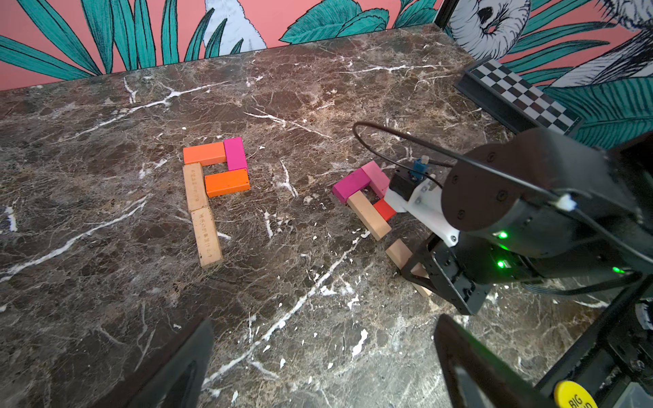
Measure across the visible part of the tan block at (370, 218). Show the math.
Real span: about 7.4 cm
Edge pixels: (352, 195), (384, 234)
Apparent span = sqrt((384 - 352)^2 + (234 - 195)^2) = 50 px
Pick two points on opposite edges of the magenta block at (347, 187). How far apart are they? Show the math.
Real span: about 6.3 cm
Edge pixels: (336, 196), (365, 173)
Apparent span = sqrt((365 - 336)^2 + (196 - 173)^2) = 37 px
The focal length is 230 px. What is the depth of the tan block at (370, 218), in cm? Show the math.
Distance = focal length * real span / apparent span = 230 * 7.4 / 50 = 34.0 cm
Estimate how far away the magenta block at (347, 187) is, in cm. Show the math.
Distance = focal length * real span / apparent span = 230 * 6.3 / 37 = 39.2 cm
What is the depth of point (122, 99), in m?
0.404
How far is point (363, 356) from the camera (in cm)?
27.2
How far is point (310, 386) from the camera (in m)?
0.252
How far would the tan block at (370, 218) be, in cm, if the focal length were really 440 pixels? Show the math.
Distance = focal length * real span / apparent span = 440 * 7.4 / 50 = 65.1 cm
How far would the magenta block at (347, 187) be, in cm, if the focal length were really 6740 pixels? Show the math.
Distance = focal length * real span / apparent span = 6740 * 6.3 / 37 = 1147.6 cm
